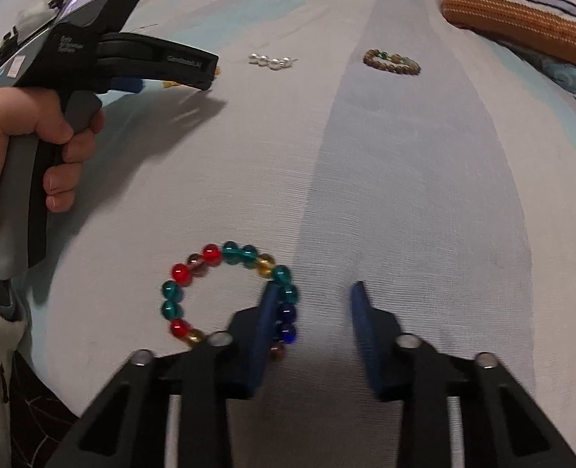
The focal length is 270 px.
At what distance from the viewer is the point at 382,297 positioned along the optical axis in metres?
0.115

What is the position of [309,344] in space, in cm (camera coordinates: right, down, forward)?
(0.8, 4.7, 10.7)

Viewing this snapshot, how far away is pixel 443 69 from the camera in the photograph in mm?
236

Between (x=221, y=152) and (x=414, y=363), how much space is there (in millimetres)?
155

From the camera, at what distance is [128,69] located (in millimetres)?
109

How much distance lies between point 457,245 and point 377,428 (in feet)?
0.338

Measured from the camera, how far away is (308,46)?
25.3cm

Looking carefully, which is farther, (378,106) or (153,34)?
(153,34)

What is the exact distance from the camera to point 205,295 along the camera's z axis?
0.120 m

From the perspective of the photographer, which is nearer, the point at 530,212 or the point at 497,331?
the point at 497,331

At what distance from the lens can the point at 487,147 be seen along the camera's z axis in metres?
0.163

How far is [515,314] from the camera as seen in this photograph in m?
0.101

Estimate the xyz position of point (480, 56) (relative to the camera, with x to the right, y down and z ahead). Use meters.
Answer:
(0.331, -0.317, 0.301)

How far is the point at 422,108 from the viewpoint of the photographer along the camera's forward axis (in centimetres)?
18.4

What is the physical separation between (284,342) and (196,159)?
123 mm

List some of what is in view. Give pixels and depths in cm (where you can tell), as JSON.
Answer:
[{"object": "pearls", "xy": [270, 61], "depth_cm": 22.1}, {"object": "multicoloured bead bracelet", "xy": [228, 294]}]

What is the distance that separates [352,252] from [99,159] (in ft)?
0.670

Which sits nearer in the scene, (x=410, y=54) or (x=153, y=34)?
(x=410, y=54)
